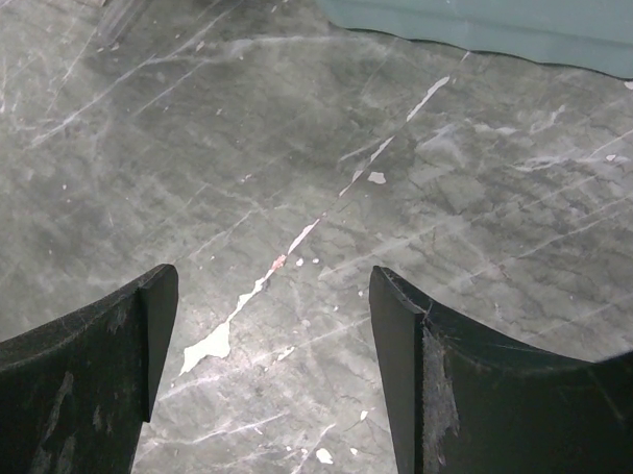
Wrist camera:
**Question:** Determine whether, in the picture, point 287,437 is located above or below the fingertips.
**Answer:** In the picture, point 287,437 is below the fingertips.

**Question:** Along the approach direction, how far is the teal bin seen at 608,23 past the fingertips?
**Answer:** 82 millimetres in the pointing direction.

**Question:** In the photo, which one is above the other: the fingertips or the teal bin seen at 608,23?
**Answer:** In the photo, the teal bin seen at 608,23 is above the fingertips.

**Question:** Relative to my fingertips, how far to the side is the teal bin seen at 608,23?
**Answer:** Just about 124 millimetres to the right.

